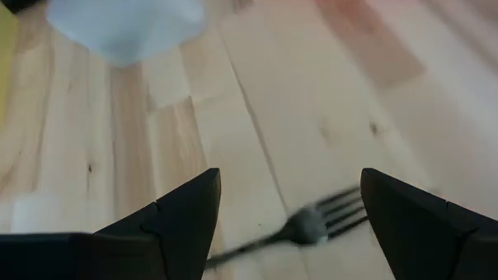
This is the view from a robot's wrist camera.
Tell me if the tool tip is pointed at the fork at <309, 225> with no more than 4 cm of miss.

No

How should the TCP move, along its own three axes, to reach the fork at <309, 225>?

Right by 1.6 cm, down by 5.4 cm, forward by 3.9 cm

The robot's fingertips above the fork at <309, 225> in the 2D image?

Yes

